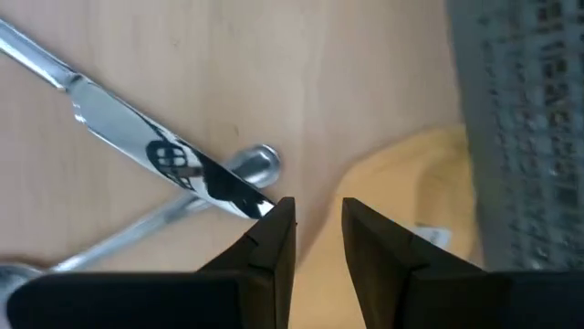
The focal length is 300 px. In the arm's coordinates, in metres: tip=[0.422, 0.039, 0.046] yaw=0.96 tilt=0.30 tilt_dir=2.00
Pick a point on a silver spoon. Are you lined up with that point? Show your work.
Silver spoon: pixel (254, 164)
Spot straight below the gripper: (295, 186)
Error right in the image ~ -0.021 m
Error up in the image ~ 0.013 m
Image right, in the arm's axes = (cos(yaw), sin(yaw)) = (cos(0.96), sin(0.96)) = (0.574, 0.819)
Image up, in the arm's axes = (-sin(yaw), cos(yaw)) = (-0.819, 0.574)
Move = error right * image right + error up * image up = -0.021 * (0.574, 0.819) + 0.013 * (-0.819, 0.574) = (-0.023, -0.010) m
Target = tip + move = (0.422, 0.039) + (-0.023, -0.010) = (0.399, 0.029) m
Length of the move = sqrt((-0.023)**2 + (-0.010)**2) = 0.025 m
Lined up (within 0.02 m)? 0.025 >= 0.02, so no
